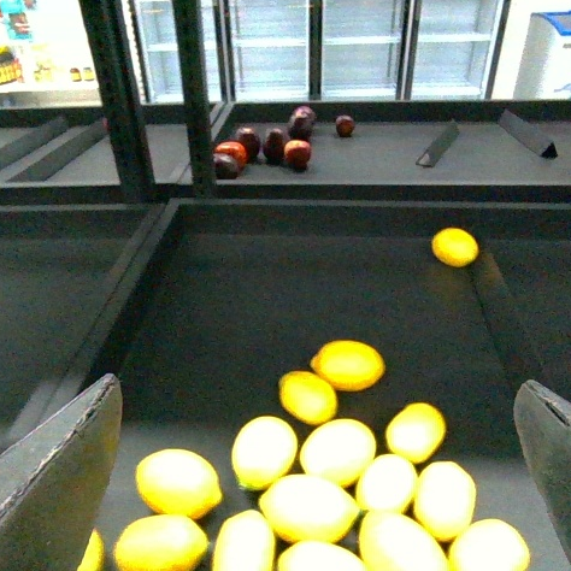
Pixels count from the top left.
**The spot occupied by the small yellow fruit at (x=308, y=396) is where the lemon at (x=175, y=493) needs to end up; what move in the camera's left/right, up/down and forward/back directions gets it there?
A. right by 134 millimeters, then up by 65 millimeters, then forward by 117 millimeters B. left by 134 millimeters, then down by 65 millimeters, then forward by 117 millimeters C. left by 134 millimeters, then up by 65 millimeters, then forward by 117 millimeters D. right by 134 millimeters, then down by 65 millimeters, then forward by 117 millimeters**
A.

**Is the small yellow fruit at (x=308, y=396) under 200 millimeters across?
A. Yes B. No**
A.

